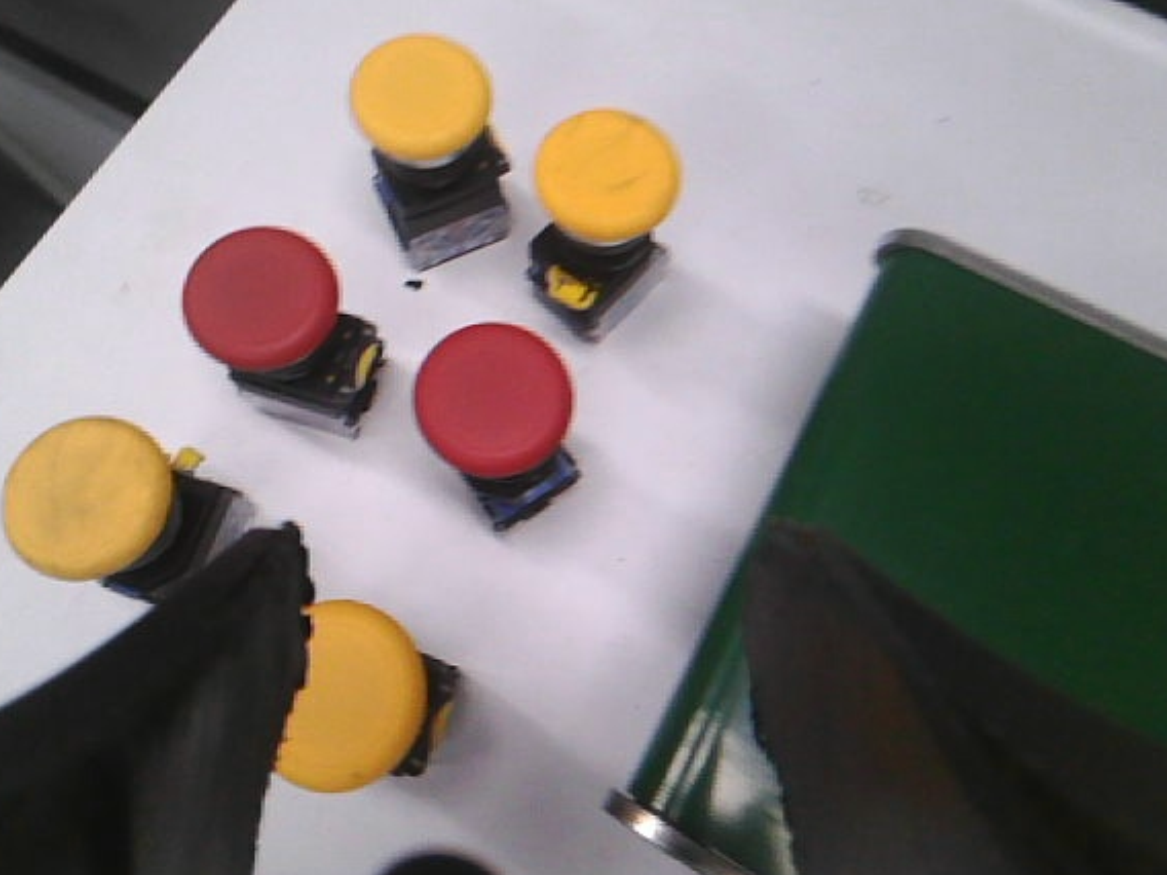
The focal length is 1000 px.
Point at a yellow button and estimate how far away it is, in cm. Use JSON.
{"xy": [87, 493], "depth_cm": 22.9}
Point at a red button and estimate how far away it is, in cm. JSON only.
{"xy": [494, 391], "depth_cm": 23.6}
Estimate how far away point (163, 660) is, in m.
0.086
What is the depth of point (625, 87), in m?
0.353
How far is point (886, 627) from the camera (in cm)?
9.0
